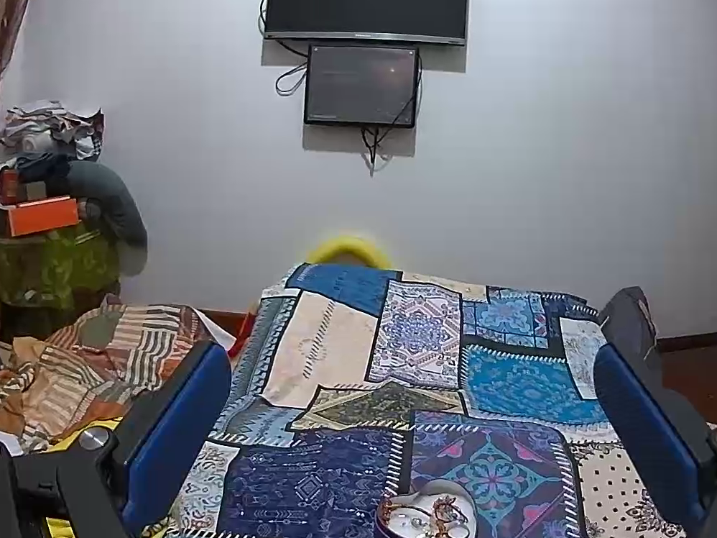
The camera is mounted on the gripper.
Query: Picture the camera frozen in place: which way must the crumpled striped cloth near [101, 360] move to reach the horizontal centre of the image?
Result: right
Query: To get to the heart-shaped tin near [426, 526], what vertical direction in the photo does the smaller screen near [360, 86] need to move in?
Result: down
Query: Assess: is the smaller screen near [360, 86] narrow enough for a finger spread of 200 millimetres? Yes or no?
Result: No.
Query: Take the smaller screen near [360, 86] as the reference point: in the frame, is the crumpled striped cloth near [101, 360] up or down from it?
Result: down
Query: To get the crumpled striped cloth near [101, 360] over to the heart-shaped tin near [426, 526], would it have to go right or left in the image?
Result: right
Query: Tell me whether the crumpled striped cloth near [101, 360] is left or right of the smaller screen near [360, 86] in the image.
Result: left
